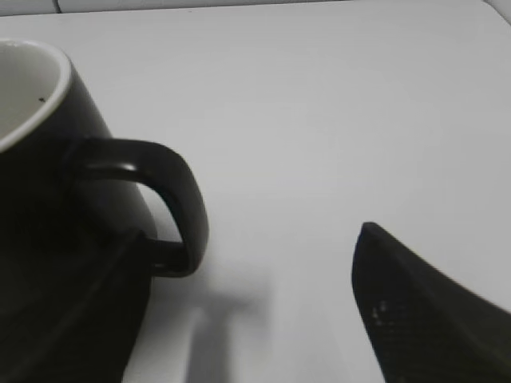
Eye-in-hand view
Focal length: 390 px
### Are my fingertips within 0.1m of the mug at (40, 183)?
Yes.

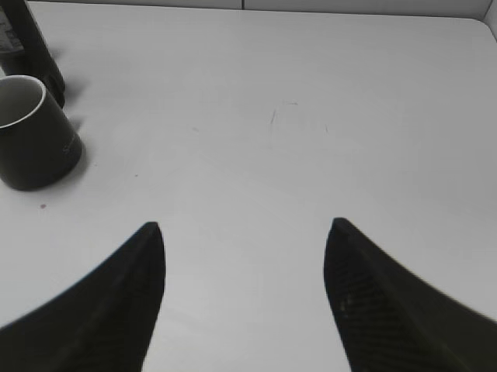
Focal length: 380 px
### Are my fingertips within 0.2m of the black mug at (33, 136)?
No.

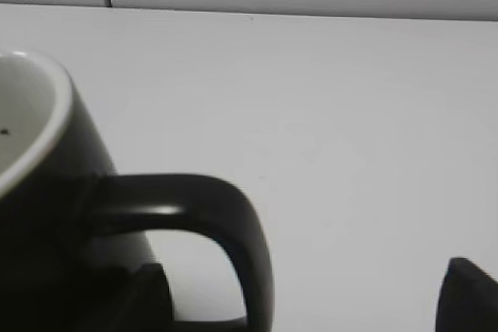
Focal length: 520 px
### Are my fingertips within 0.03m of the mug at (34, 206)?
No.

